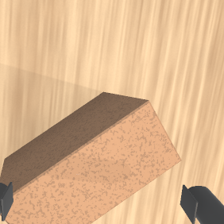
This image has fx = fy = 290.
The camera's distance to the surface at (x=21, y=28) is greater than its distance to the box at pixel (x=84, y=168) by 5.9cm.
The distance between the lens and the surface at (x=87, y=78) is 19.7cm.
From the lens, the surface at (x=0, y=51) is about 18.0cm away.
The z-distance from the camera to the surface at (x=144, y=70) is 20.8cm.
The surface at (x=162, y=26) lies at roughly 20.8cm from the camera.
The actual distance between the box at pixel (x=84, y=168) and the surface at (x=81, y=155) is close to 0.6cm.
The camera is separated from the surface at (x=52, y=157) by 13.0cm.
As the crow flies, the surface at (x=0, y=51) to the surface at (x=87, y=78) is 5.7cm.
